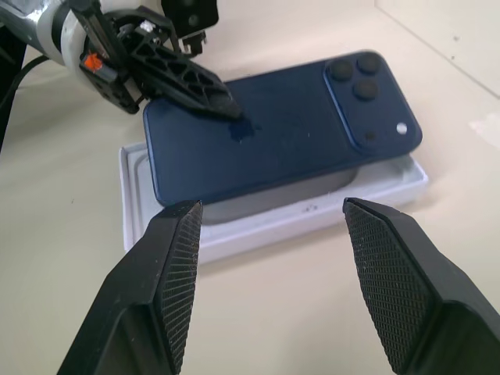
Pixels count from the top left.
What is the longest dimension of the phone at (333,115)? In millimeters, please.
159

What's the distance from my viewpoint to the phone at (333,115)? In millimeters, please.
187

